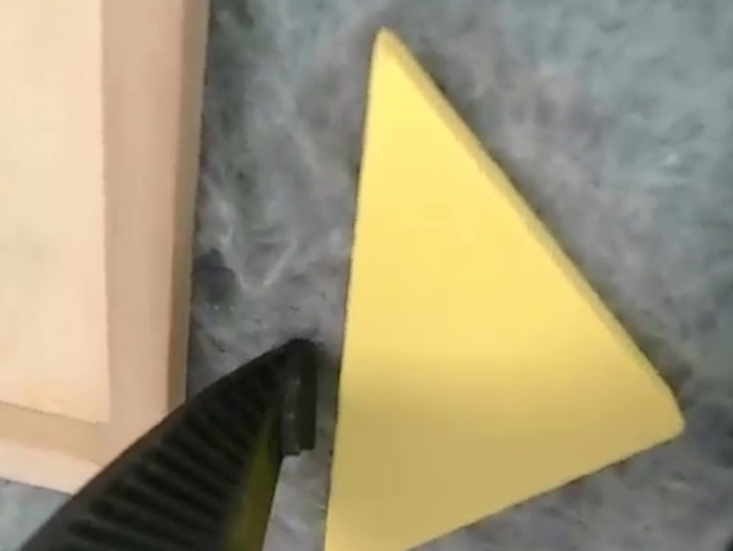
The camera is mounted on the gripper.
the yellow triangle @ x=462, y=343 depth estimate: 110 mm
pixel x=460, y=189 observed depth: 96 mm
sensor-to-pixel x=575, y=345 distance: 107 mm
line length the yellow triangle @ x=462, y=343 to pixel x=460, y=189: 26 mm
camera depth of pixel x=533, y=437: 117 mm
